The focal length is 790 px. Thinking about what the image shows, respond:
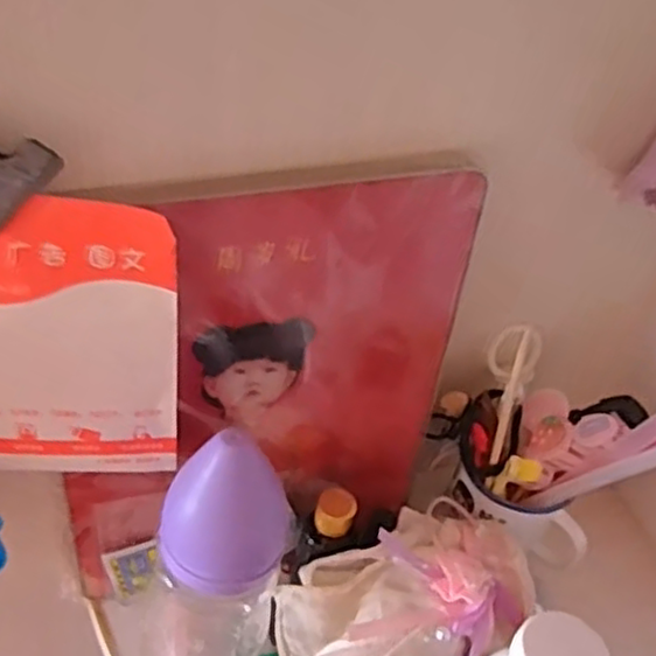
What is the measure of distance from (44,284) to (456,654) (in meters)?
0.27

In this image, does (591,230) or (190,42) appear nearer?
(190,42)

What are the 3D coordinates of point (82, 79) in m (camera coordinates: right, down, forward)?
(-0.087, -0.086, 0.283)

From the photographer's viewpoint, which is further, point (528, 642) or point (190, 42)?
point (528, 642)

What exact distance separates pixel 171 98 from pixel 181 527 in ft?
0.58

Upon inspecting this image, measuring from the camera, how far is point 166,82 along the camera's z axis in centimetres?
29.6

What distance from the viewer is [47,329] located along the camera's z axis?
1.035 feet

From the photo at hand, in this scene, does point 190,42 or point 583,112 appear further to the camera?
point 583,112

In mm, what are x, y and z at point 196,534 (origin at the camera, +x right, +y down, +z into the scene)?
(-58, 91, 339)

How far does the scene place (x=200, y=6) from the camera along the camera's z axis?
28.3 cm

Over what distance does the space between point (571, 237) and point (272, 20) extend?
0.21 m

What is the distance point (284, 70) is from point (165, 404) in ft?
0.47

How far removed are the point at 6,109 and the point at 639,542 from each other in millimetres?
459

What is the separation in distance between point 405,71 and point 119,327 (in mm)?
149

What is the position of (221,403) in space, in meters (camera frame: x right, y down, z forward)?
(-0.052, 0.037, 0.374)

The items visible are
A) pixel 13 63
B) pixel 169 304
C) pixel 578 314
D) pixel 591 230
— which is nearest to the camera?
pixel 13 63

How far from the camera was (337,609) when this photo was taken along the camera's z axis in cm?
41.1

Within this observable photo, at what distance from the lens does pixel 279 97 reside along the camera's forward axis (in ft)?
1.03

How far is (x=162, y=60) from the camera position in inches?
11.44

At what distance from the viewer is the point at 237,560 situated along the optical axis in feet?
1.12

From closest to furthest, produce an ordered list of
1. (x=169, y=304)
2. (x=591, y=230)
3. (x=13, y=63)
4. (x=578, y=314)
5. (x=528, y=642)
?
(x=13, y=63), (x=169, y=304), (x=528, y=642), (x=591, y=230), (x=578, y=314)

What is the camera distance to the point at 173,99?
30.1 centimetres

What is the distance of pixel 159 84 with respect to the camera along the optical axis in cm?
29.5
